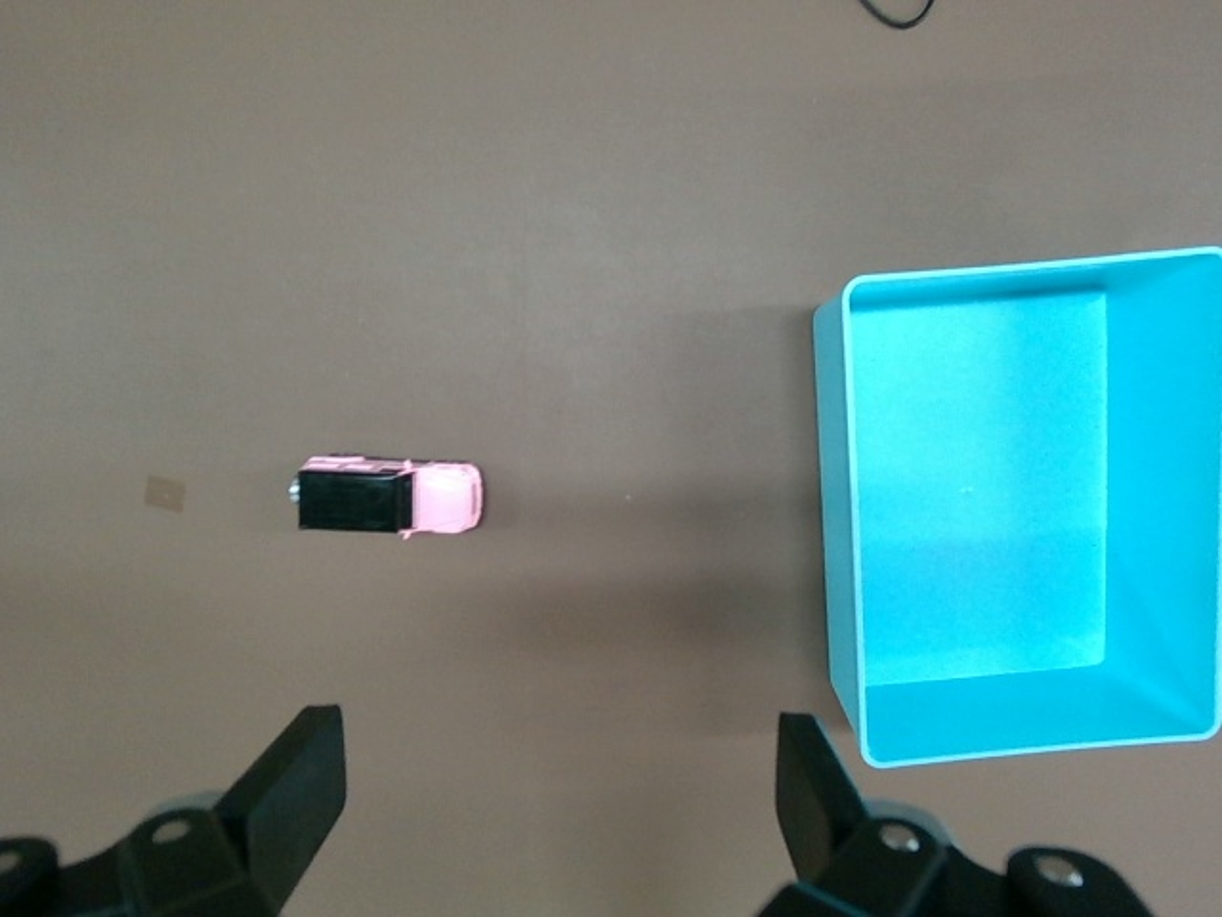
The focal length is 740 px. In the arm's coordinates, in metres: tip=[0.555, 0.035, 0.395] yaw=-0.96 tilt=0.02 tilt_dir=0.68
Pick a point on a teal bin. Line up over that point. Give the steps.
Teal bin: at (833, 535)
Where the gripper would land: (597, 489)
Offset right in the picture ≈ 0.168 m
Offset up in the picture ≈ -0.030 m
Picture right, in the arm's axes = (cos(yaw), sin(yaw)) = (cos(-0.96), sin(-0.96)) = (0.574, -0.819)
Picture up, in the arm's axes = (-sin(yaw), cos(yaw)) = (0.819, 0.574)
Move = offset right × picture right + offset up × picture up = 0.168 × (0.574, -0.819) + (-0.030) × (0.819, 0.574) = (0.072, -0.155) m
New position = tip + move = (0.555, 0.035) + (0.072, -0.155) = (0.627, -0.120) m
Length of the move = √(0.072² + (-0.155)²) = 0.171 m
Lined up before the move (within 0.02 m)? 0.171 ≥ 0.02, so no
